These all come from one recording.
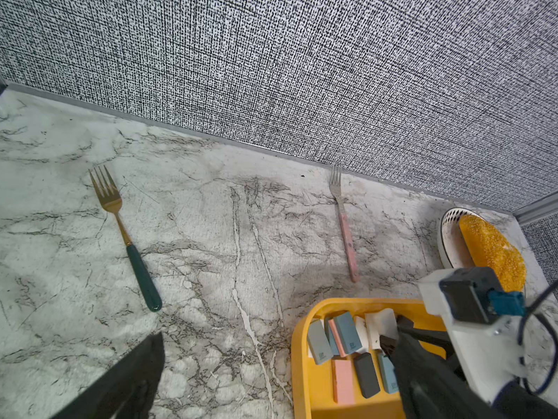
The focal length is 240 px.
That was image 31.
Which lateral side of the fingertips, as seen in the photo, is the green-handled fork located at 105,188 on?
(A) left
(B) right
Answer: A
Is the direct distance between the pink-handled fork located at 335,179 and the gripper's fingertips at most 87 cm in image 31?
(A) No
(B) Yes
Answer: B
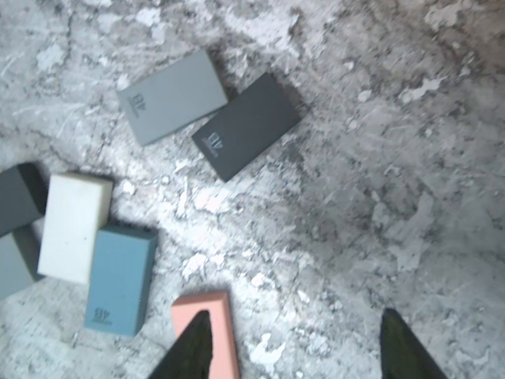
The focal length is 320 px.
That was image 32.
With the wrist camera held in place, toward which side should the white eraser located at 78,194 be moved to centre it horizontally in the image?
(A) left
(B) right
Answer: B
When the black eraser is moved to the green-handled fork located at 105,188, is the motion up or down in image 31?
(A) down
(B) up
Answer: B
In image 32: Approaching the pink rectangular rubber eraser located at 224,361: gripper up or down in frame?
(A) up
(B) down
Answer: B
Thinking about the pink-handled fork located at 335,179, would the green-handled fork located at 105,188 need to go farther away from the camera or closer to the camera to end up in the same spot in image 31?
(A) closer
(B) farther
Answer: B
